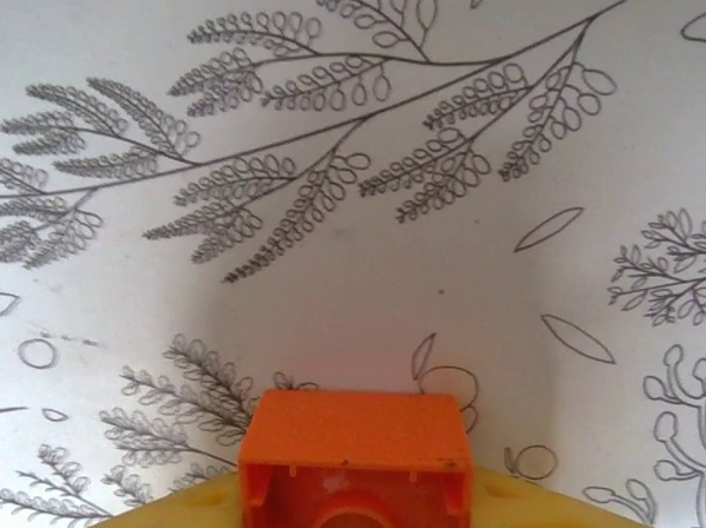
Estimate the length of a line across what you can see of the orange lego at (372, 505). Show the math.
True size ≈ 3.2 cm
Edge pixels: (242, 505), (469, 505)
Apparent size = 469 − 242 = 227 px
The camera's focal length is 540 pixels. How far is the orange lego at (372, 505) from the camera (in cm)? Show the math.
Depth = focal length × true size / apparent size = 540 × 3.2 / 227 = 7.6 cm
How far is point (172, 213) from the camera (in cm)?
8.2
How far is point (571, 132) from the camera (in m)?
0.075
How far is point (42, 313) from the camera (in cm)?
8.9
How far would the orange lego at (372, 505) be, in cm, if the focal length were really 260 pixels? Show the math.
Depth = focal length × true size / apparent size = 260 × 3.2 / 227 = 3.7 cm
